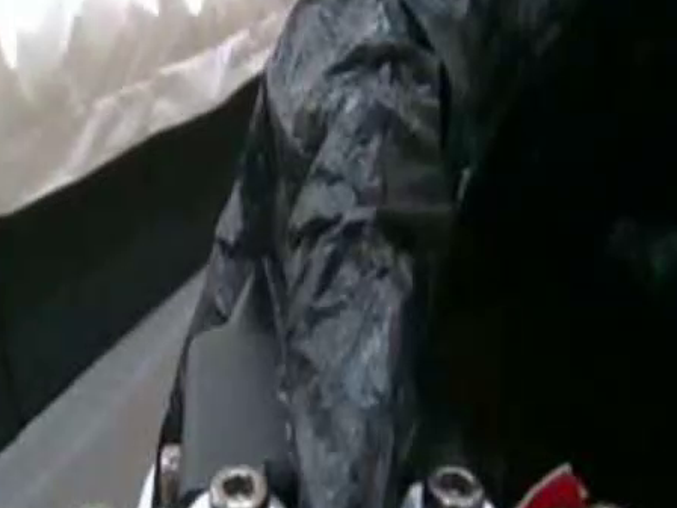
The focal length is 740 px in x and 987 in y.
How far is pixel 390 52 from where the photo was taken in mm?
124

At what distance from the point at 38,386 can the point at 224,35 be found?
0.29 metres

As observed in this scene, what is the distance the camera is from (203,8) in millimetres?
622

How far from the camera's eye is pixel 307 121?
0.12 m

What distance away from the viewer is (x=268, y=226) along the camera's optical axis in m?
0.13

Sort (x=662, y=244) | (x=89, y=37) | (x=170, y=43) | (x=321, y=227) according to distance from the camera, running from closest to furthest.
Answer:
(x=321, y=227), (x=662, y=244), (x=89, y=37), (x=170, y=43)

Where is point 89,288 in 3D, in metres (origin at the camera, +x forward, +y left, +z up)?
(0.575, 0.201, -0.020)

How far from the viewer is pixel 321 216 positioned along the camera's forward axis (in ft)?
0.38

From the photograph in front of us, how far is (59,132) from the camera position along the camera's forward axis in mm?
478

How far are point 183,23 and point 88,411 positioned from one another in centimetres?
24.5

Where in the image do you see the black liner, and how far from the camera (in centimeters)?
(351, 274), 11.0 centimeters

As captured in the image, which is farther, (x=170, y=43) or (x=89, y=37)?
(x=170, y=43)

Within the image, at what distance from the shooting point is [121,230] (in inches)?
23.81

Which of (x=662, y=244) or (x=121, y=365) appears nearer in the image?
(x=662, y=244)

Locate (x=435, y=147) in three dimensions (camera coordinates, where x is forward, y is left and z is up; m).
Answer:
(0.122, -0.015, 0.013)

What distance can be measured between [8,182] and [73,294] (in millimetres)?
128

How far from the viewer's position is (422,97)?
12.3 centimetres
